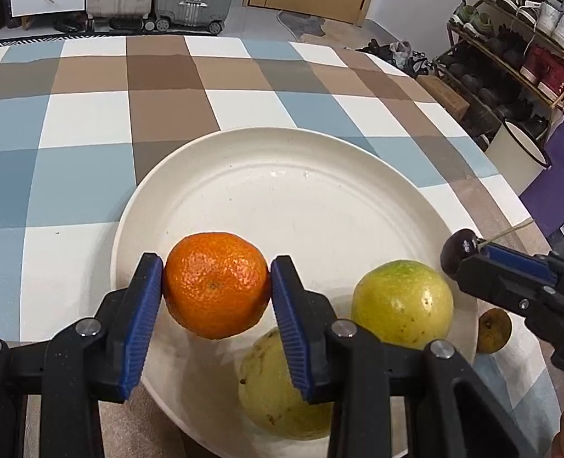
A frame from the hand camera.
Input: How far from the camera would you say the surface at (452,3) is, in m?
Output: 1.793 m.
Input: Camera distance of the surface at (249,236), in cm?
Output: I'd say 21.2 cm.
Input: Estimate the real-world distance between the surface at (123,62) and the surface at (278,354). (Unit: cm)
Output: I'd say 32.0 cm.
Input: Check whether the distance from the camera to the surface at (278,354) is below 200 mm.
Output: yes
